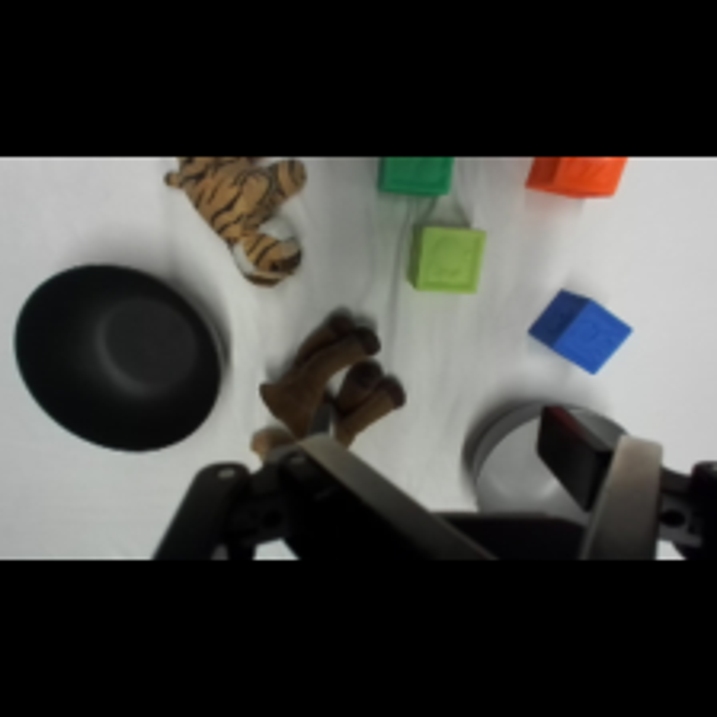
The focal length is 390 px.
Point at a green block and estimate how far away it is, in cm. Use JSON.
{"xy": [443, 260], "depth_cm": 34.5}
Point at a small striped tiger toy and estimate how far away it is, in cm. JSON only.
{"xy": [238, 196], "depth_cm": 30.6}
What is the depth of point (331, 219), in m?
0.373
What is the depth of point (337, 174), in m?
0.360
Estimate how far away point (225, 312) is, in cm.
39.7
